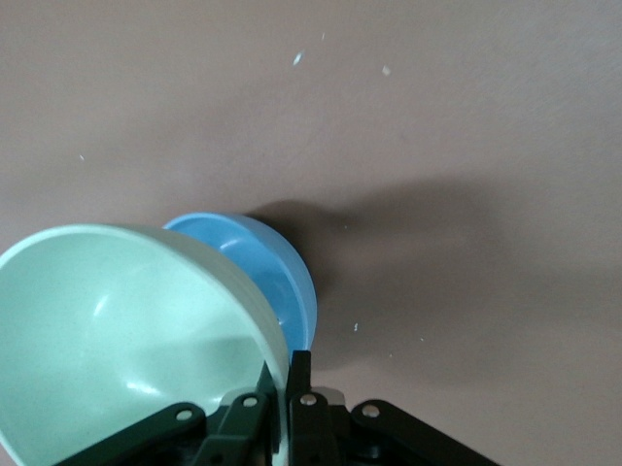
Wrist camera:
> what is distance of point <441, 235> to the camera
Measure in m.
Approximately 0.232 meters.
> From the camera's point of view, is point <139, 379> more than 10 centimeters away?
Yes.
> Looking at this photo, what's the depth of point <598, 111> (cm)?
Approximately 18.5 centimeters.
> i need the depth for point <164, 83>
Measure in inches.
Approximately 11.3 inches.
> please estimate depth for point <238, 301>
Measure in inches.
Approximately 5.0 inches.
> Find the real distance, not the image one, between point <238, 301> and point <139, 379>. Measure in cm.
Approximately 10.1 centimeters.
